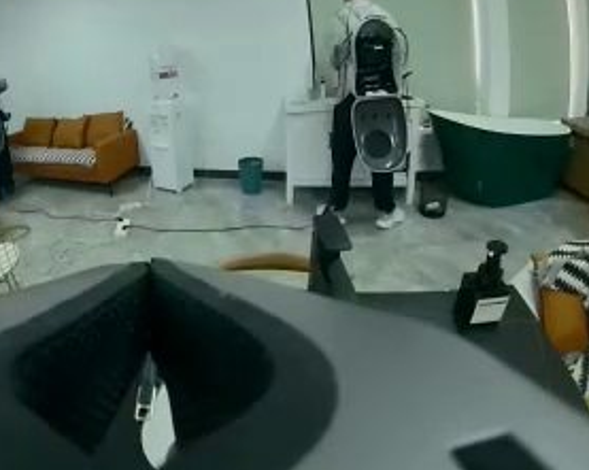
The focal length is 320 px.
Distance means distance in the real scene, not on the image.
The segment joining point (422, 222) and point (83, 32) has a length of 3.40 metres.
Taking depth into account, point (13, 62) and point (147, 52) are 1.90 metres apart.
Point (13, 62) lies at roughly 2.32 metres from the camera.
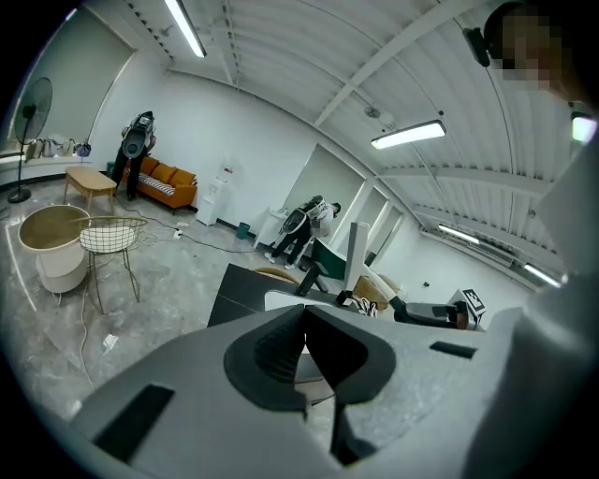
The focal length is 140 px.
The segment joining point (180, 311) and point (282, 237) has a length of 1.95 metres.
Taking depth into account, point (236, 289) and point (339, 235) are 3.22 metres apart.
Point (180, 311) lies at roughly 0.82 metres from the camera.
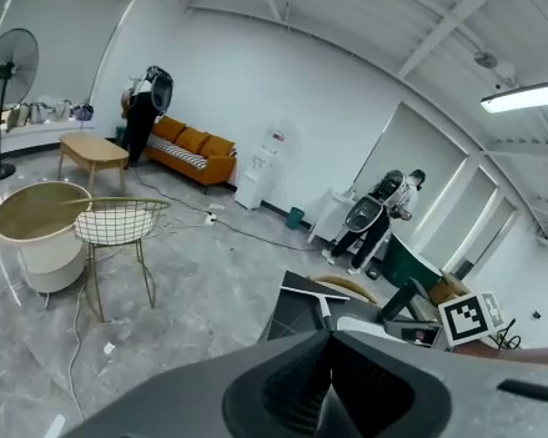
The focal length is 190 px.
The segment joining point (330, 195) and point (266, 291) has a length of 1.63 metres.
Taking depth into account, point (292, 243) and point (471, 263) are 3.81 metres apart.
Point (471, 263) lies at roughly 2.46 metres from the camera.
